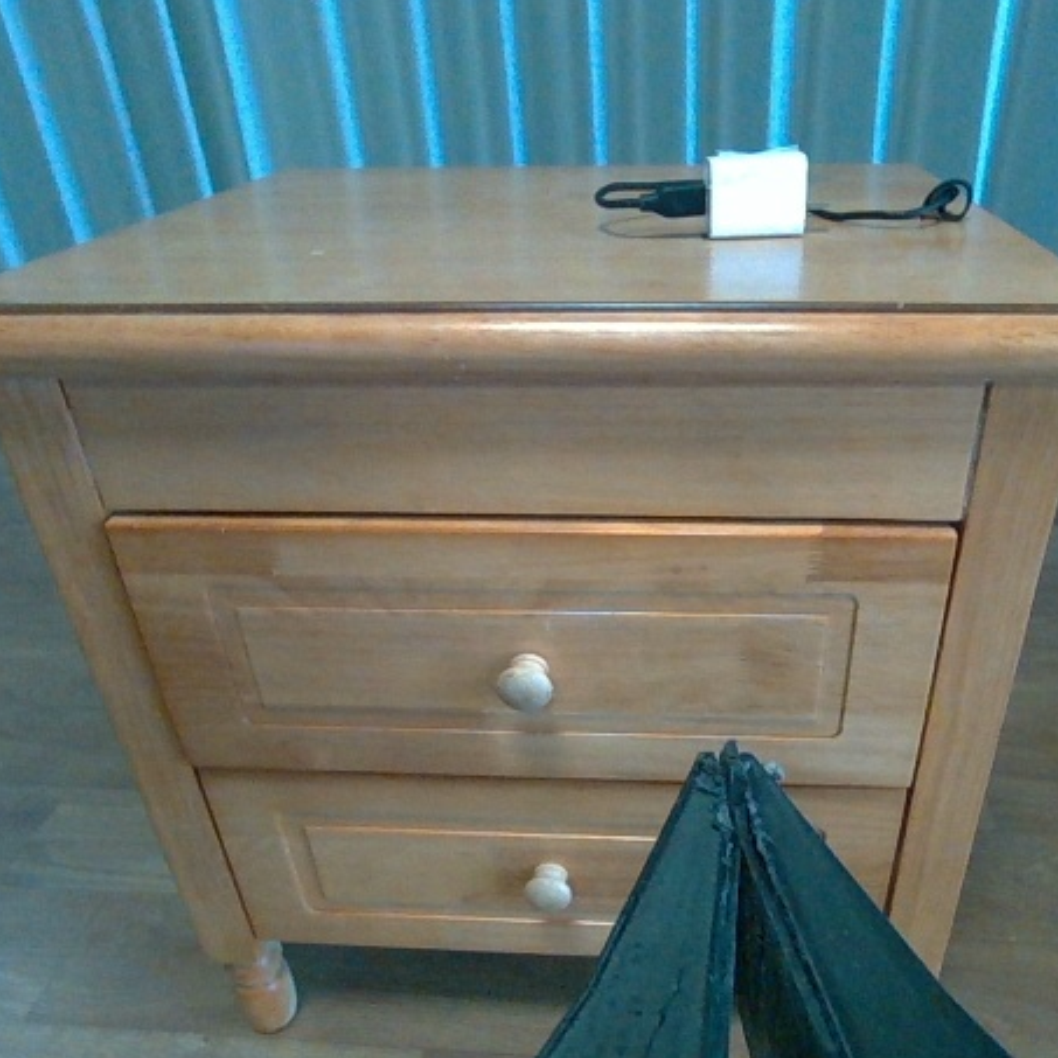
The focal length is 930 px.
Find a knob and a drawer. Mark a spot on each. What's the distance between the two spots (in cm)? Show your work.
Knob: at (524, 685), depth ≈ 41.6 cm
Drawer: at (323, 643), depth ≈ 43.6 cm
Gap across the image ≈ 9.8 cm
Depth gap = 43.6 − 41.6 = 2.0 cm
Straight-line distance = √(gap across the image² + depth gap²) = √(9.8² + 2.0²) = 10.0 cm
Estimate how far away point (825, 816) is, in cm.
48.2
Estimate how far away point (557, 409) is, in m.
0.371
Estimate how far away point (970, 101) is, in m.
1.413
